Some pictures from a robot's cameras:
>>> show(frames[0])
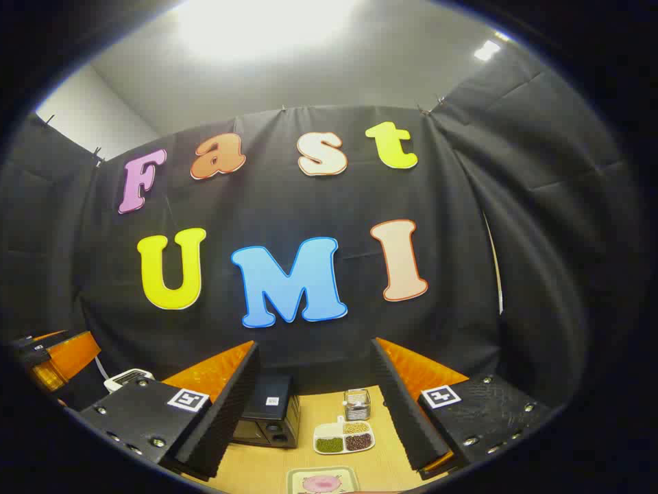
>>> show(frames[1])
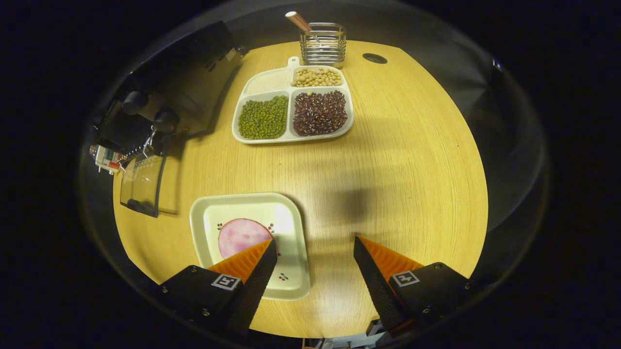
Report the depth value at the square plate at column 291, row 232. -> That's 15.8 cm.
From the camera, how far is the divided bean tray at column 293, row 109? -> About 17.6 cm.
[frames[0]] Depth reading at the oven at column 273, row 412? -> Looks like 33.5 cm.
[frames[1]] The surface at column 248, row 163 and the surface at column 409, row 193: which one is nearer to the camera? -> The surface at column 409, row 193, it seems.
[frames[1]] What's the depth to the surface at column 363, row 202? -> 16.1 cm from the camera.
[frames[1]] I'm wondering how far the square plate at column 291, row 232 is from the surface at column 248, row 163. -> 10.7 cm
